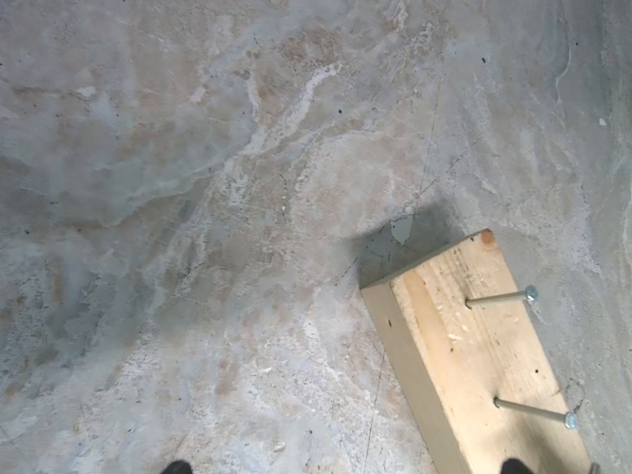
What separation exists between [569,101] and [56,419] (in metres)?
0.424

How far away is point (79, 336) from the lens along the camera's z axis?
0.587 ft

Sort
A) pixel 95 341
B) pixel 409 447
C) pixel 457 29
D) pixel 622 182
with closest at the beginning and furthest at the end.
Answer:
pixel 95 341, pixel 409 447, pixel 457 29, pixel 622 182

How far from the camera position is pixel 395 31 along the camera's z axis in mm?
278

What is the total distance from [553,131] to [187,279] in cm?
31.2

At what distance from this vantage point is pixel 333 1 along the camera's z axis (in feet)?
0.875

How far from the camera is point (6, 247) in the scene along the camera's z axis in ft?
0.590

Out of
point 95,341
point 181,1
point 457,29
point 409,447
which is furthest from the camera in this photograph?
point 457,29

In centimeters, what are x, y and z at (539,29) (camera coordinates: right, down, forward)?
(20.4, -17.5, 33.0)

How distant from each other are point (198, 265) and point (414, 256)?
0.134 m

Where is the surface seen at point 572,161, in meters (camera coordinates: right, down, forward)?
(0.225, -0.061, 0.307)

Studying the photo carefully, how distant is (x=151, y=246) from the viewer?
7.76 inches

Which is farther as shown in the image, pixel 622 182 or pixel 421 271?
pixel 622 182

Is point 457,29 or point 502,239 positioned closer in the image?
point 502,239

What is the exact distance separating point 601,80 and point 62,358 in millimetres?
468

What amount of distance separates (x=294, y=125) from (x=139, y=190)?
9.6cm

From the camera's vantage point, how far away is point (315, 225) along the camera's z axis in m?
0.225

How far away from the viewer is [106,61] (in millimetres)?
213

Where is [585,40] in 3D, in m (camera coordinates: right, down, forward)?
(0.262, -0.177, 0.348)

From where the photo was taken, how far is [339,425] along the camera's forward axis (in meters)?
0.201

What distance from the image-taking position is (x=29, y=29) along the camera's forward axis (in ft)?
0.675

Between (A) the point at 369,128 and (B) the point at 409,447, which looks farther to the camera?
(A) the point at 369,128

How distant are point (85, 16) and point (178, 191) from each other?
0.100 meters
